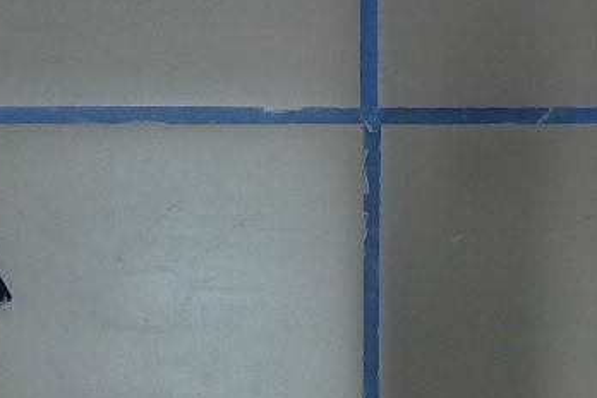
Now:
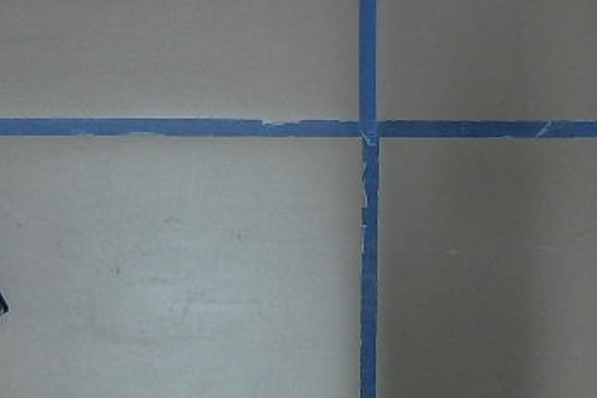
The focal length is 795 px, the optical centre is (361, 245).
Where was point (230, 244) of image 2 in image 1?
[232, 232]
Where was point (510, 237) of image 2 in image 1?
[512, 224]
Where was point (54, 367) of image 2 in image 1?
[57, 356]
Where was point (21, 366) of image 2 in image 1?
[25, 354]
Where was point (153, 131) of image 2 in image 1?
[155, 119]
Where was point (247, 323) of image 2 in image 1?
[250, 311]
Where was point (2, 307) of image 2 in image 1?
[5, 296]
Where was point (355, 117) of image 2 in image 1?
[357, 104]
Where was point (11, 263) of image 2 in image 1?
[14, 252]
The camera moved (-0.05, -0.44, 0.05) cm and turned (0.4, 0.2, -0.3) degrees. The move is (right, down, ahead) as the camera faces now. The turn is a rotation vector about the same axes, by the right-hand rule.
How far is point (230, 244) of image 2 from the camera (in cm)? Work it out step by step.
Match in image 1: (232, 232)
Lens distortion: small
With the camera's turn undone = (232, 232) rotated by (-0.4, -0.2, 0.3) degrees = (229, 237)
Disparity in y = 237 - 244 = -7 px, too small to triangulate
Depth: about 48.1 cm
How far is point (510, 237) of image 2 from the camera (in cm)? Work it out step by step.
Match in image 1: (512, 224)
Lens distortion: small
With the camera's turn undone = (512, 224) rotated by (-0.4, -0.2, 0.3) degrees = (509, 230)
Disparity in y = 230 - 237 = -7 px, too small to triangulate
Depth: about 48.5 cm
